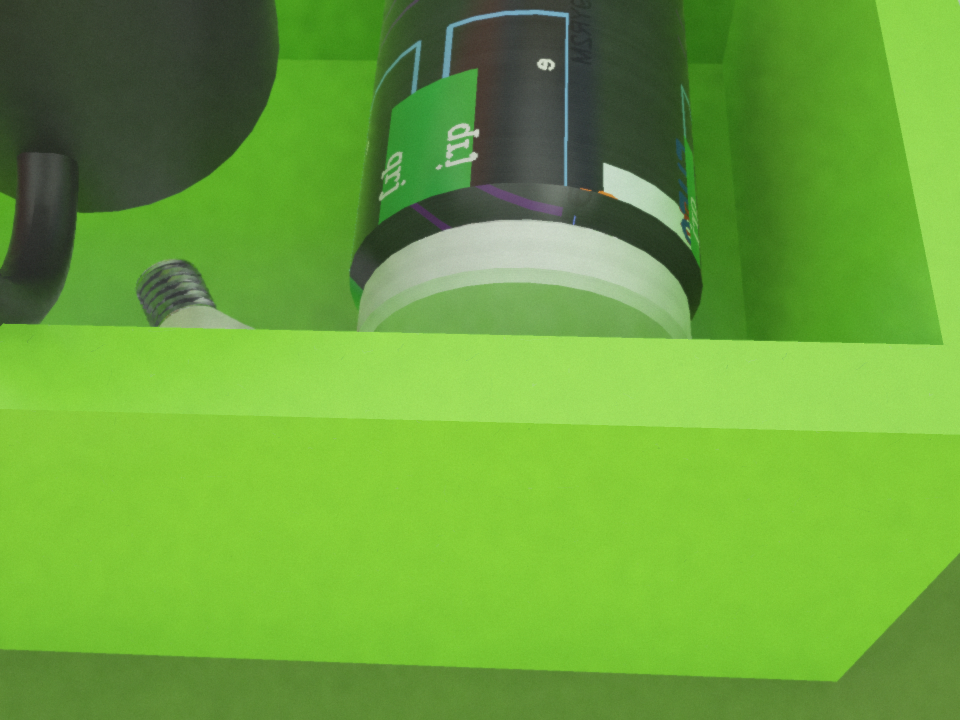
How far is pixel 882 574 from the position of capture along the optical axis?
0.185m

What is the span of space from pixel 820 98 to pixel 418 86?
8.4 centimetres

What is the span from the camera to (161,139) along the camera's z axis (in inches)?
7.53

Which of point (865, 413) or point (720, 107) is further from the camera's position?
point (720, 107)

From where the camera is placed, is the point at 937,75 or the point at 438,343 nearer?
the point at 438,343

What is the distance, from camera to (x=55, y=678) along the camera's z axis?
0.249m

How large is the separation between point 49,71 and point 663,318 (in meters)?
0.120

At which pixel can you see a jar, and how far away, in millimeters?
[529,172], 214 millimeters

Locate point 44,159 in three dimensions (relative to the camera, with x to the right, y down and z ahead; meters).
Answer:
(-0.073, -0.034, 0.183)

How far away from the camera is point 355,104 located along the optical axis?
332mm

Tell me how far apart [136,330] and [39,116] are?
43 mm

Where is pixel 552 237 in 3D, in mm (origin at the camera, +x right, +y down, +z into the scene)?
(14, -24, 211)

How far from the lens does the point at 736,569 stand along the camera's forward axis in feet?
0.610

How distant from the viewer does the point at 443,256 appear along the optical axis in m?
0.213

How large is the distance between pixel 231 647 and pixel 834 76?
173 mm

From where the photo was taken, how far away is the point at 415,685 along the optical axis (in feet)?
0.805

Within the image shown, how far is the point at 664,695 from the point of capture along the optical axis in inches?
9.55

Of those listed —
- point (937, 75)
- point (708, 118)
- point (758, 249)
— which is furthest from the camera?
point (708, 118)
